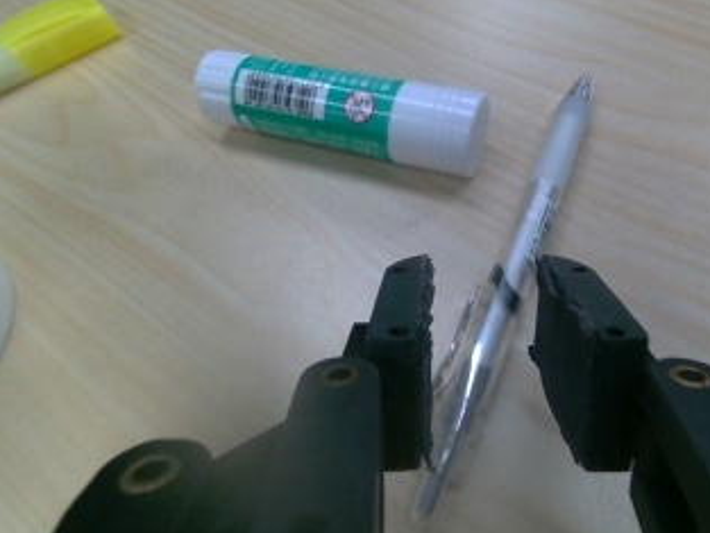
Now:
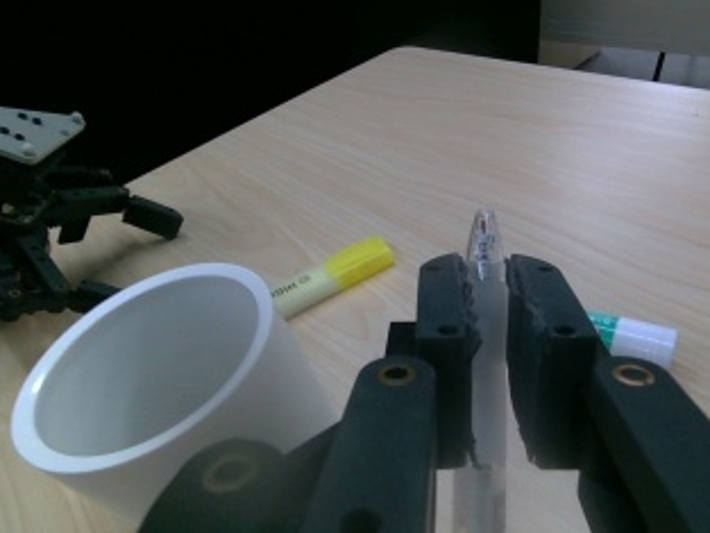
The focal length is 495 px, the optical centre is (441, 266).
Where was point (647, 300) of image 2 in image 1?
[467, 70]
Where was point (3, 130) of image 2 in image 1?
moved
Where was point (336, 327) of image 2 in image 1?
[20, 131]
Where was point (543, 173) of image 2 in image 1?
out of view
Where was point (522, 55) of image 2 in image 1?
out of view
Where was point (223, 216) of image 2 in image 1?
out of view
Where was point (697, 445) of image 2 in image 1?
on the gripper
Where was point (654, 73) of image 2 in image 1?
out of view
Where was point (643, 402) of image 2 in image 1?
on the gripper
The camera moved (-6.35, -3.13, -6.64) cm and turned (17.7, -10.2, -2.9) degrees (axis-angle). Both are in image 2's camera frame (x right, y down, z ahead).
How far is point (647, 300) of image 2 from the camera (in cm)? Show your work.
Same point in image 1: (467, 70)
Lens distortion: small
With the camera's turn undone = (467, 70) rotated by (-17.7, 10.2, 2.9) degrees = (559, 233)
Parallax in x = 559 − 647 = -88 px
Pixels from centre = 559 − 441 = 118 px
Depth = (focal length × move right − pixels from centre × move ahead) / parallax = (495 × (-6.35) − 118 × (-6.64)) / (-88) = (-3143.25 − (-783.52)) / (-88) = -2359.73 / (-88) = 26.8 cm
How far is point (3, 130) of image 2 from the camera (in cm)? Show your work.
Same point in image 1: it moved, so can't triangulate
Depth ≈ 27.3 cm
